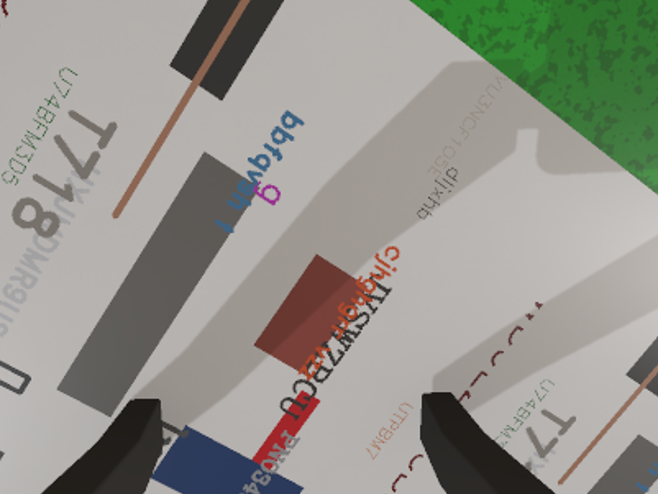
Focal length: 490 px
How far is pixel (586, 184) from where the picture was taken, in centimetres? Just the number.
12.9
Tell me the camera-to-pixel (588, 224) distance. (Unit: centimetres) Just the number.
13.2
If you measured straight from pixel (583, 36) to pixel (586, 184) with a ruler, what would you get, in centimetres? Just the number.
3.6
